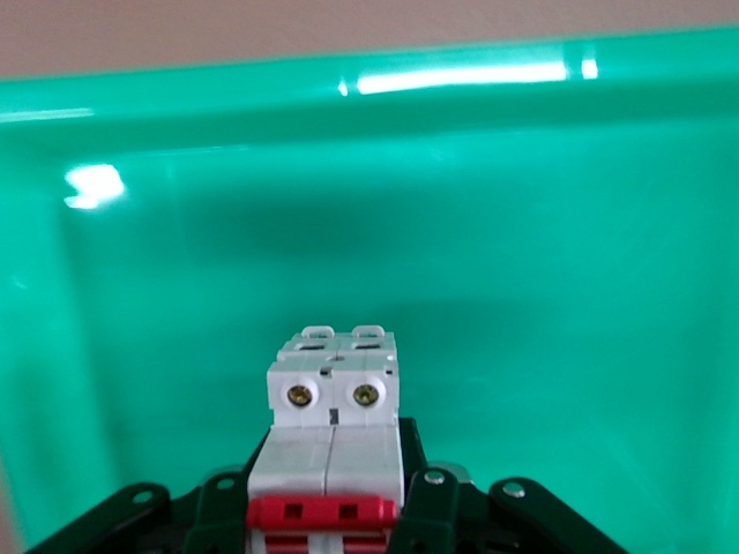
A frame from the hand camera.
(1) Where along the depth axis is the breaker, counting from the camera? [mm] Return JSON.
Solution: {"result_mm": 122}
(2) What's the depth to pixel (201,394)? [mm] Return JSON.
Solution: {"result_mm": 200}
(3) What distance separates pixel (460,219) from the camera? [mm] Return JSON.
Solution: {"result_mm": 176}
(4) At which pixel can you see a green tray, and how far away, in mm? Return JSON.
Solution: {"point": [370, 207], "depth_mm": 176}
